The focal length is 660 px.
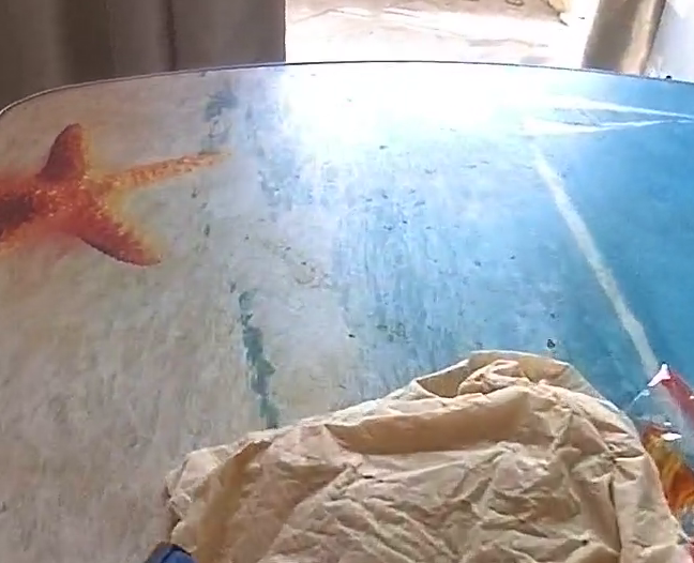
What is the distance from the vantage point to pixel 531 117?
14.55 inches

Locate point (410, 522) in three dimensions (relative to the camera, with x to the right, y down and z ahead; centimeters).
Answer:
(1.3, 5.0, 13.1)

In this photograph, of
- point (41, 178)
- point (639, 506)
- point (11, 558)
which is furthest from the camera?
point (41, 178)

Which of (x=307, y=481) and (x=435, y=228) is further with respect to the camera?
(x=435, y=228)

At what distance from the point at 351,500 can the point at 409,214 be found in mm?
178

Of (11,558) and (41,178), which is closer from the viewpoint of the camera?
(11,558)

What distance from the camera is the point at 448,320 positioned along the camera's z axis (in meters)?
0.245

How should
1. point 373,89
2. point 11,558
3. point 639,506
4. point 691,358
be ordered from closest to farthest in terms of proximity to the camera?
point 639,506 → point 11,558 → point 691,358 → point 373,89

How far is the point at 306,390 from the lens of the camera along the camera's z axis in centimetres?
22.1

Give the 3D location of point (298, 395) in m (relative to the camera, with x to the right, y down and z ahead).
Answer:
(-0.017, 0.038, 0.219)

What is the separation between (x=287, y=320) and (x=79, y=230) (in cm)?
11.8

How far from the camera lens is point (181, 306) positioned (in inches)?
9.91

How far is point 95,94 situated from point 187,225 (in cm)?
17.2

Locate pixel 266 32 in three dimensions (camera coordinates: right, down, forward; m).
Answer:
(-0.129, -0.372, 0.935)

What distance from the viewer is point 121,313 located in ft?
0.818

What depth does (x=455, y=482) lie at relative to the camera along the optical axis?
137mm

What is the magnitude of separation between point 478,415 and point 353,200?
167mm

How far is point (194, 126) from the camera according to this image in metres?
0.357

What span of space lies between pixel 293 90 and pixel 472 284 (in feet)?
0.632

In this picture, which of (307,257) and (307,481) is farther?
(307,257)

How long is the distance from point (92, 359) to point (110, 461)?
0.047 meters

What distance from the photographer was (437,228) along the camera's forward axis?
287mm

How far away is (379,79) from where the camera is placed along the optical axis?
401 millimetres
